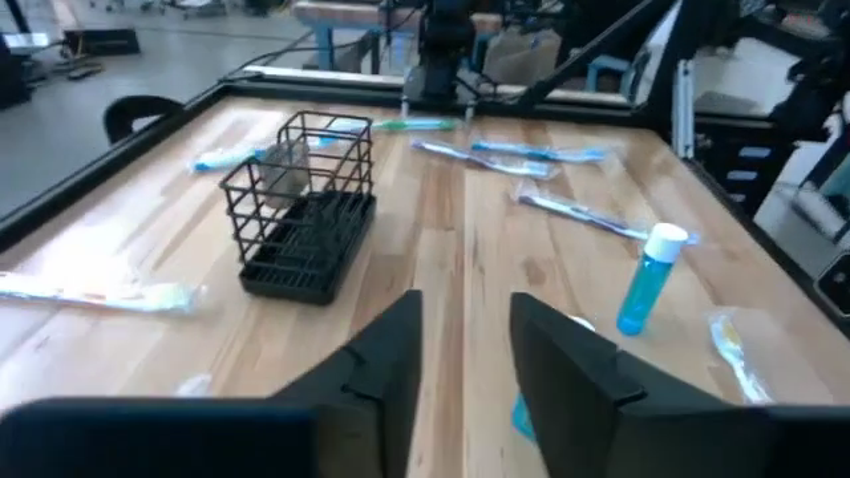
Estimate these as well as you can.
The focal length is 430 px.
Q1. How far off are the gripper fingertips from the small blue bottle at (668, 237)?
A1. 24.3 centimeters.

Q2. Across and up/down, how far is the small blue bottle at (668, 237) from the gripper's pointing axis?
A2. Right by 15.5 centimeters, down by 4.1 centimeters.

